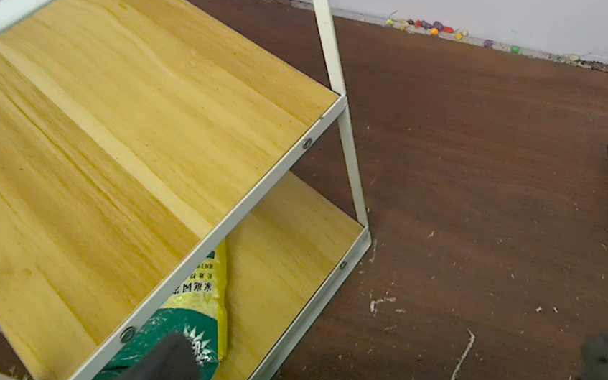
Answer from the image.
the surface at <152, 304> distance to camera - 27 cm
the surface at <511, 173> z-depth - 49 cm
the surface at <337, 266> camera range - 45 cm
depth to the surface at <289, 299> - 44 cm
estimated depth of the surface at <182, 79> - 34 cm
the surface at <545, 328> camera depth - 42 cm
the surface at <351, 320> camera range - 46 cm
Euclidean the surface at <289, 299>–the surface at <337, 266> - 5 cm
